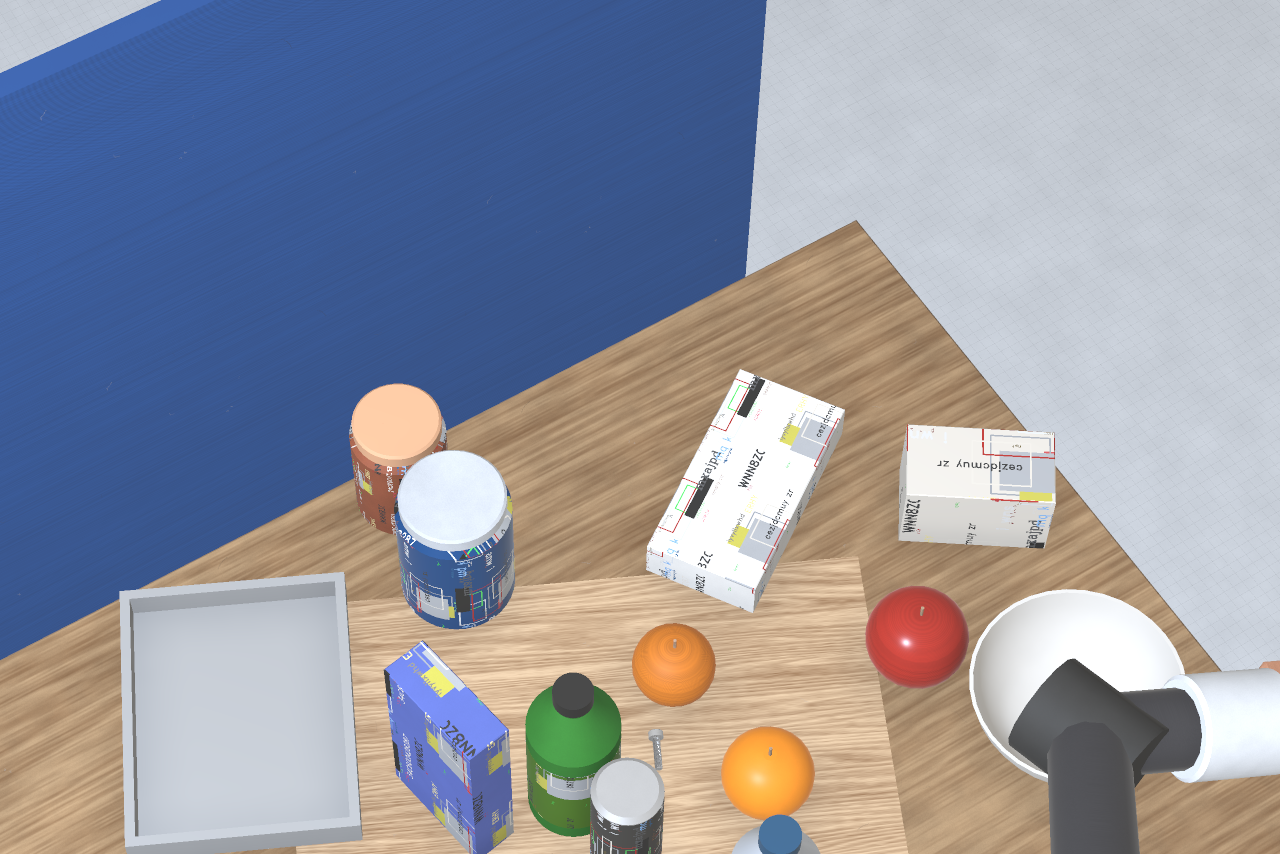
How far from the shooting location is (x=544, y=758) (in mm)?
2229

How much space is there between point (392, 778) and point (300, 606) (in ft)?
0.545

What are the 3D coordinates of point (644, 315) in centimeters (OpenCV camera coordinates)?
(0.4, -10.5, 291.1)

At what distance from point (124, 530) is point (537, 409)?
0.410 meters

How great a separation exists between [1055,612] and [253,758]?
0.627 metres

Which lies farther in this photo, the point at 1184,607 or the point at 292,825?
the point at 1184,607

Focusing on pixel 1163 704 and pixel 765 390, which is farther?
pixel 765 390

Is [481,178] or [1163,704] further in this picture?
[481,178]

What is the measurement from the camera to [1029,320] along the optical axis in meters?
3.419

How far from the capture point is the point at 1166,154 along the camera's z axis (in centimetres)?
354.3

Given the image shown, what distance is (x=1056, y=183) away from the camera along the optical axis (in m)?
3.519

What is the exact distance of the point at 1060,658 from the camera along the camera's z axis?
2403 mm

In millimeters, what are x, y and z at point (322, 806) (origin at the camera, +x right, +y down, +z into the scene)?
(-240, 287, 2335)

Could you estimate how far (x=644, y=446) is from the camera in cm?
251.1

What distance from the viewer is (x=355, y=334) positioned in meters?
2.653

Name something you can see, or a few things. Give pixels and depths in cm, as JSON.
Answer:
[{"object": "tray", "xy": [238, 716], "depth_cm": 237.3}, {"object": "bolt", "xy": [656, 740], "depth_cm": 236.2}]

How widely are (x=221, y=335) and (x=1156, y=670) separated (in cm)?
80.4

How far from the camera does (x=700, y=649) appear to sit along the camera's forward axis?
2.352 m
